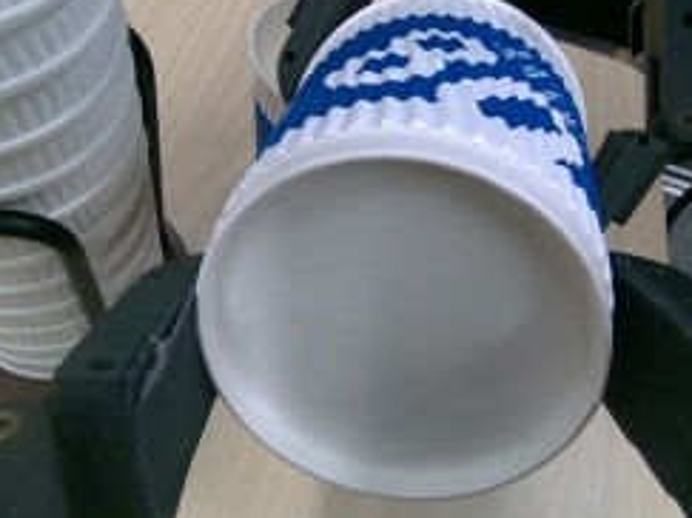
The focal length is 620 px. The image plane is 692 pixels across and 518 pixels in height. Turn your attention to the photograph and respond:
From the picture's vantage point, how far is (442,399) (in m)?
0.088

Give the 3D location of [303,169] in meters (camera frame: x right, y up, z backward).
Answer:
(-0.005, 0.011, -0.073)

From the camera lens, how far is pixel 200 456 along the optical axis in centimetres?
24.8

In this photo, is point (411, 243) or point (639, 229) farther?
point (639, 229)

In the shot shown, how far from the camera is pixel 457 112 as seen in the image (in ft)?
0.251

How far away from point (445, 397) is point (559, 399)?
0.015 meters

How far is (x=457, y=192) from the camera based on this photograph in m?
0.073

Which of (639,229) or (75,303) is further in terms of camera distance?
(639,229)

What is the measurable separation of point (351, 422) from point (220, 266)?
3.1 cm

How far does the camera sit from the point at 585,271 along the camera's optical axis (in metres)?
0.075

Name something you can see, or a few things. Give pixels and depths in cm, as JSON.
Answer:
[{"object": "cup", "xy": [405, 311], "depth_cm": 8.2}]

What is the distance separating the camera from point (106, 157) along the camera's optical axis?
16.1cm

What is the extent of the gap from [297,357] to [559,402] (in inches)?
1.45

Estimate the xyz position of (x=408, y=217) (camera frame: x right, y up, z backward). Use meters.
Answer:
(0.008, 0.005, -0.076)

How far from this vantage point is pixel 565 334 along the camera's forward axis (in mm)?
81

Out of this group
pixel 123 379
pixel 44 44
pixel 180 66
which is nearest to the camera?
pixel 123 379

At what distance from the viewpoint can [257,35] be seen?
0.253 meters

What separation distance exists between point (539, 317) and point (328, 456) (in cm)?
3.8
